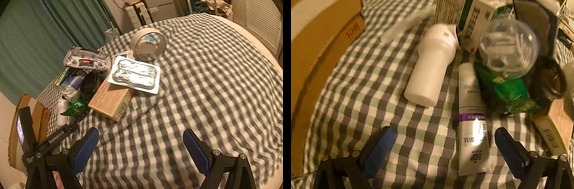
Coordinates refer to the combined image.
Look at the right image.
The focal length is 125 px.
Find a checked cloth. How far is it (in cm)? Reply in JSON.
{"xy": [354, 83], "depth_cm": 12.3}
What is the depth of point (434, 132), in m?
0.113
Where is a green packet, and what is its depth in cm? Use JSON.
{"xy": [506, 89], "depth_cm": 9.5}
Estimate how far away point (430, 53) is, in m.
0.114
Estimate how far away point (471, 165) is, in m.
0.093
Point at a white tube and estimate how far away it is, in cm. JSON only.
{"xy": [472, 128], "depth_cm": 10.3}
